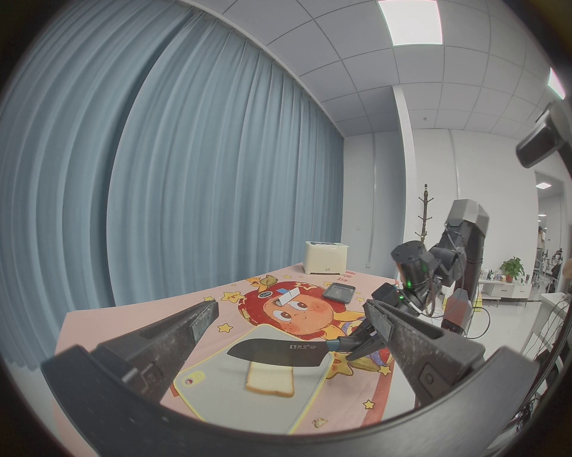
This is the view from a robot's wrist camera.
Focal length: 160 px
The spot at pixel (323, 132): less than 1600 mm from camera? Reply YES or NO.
NO
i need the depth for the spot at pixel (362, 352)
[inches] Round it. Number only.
7
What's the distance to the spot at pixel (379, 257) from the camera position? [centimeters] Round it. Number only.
267
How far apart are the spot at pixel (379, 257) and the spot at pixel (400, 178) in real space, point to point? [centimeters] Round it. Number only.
151
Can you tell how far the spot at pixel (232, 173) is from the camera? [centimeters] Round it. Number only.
110
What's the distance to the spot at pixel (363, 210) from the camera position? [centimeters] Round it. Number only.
285
